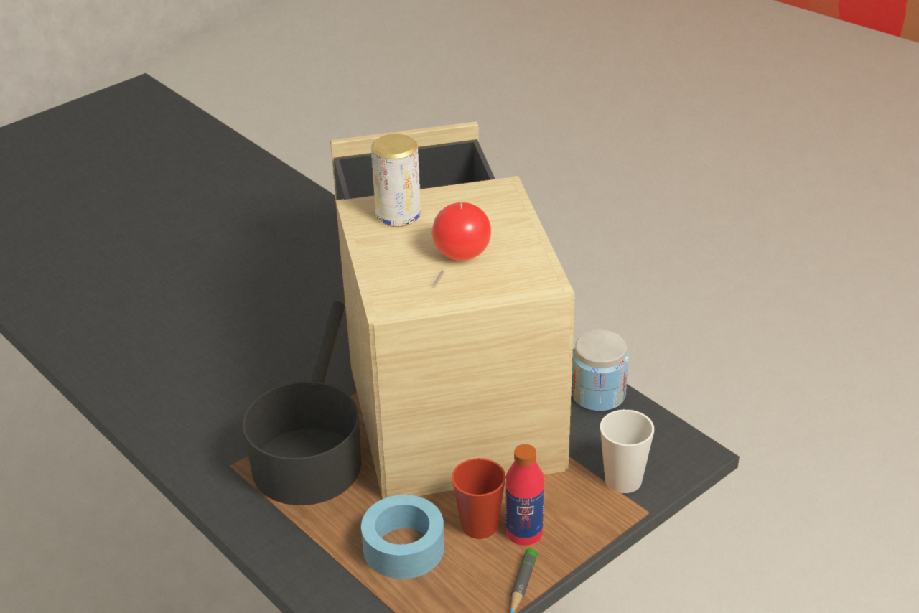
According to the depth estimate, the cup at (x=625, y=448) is 1.91 m from the camera.
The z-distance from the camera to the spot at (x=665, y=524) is 3.01 m.
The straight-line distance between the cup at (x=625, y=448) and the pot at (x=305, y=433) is 0.51 m.
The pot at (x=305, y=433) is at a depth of 2.09 m.
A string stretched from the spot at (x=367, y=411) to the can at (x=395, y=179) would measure 0.35 m.
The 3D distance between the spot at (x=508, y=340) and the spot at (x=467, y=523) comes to 0.27 m.
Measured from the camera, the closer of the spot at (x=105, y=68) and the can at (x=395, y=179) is the can at (x=395, y=179).
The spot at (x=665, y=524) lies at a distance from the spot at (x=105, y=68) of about 2.76 m.
